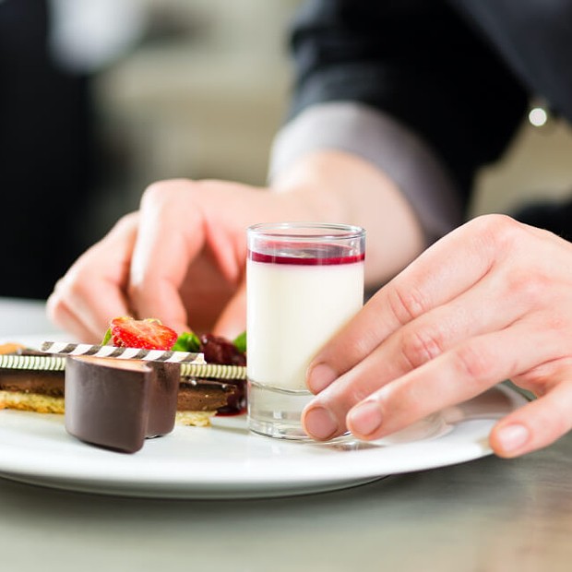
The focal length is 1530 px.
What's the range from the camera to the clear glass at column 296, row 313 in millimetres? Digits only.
477

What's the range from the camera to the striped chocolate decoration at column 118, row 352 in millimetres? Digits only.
473

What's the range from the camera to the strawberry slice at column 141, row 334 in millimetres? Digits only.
491

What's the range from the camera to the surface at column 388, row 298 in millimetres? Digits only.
469

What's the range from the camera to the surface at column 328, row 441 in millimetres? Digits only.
475

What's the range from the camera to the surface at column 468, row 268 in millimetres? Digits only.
467

